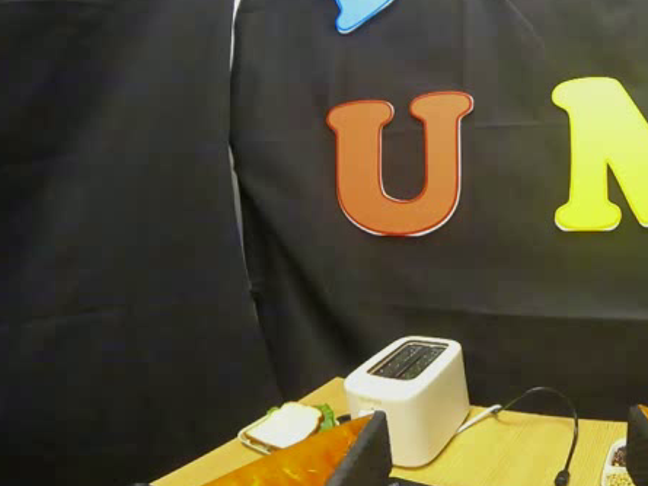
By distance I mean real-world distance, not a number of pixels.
1. Please determine how far apart the spot at column 539, row 160 and the spot at column 603, row 315 are. Roughly is fine. Reply in plain English.
They're about 314 millimeters apart.
2. Please determine how far apart the spot at column 555, row 294 and the spot at column 626, row 168 are. Roughly is fine. Reply in plain English.
They're about 269 millimeters apart.
3. Please determine how far apart the spot at column 353, row 76 and the spot at column 508, row 370 are. Roughly is fine. Reply in plain English.
They're about 707 millimeters apart.
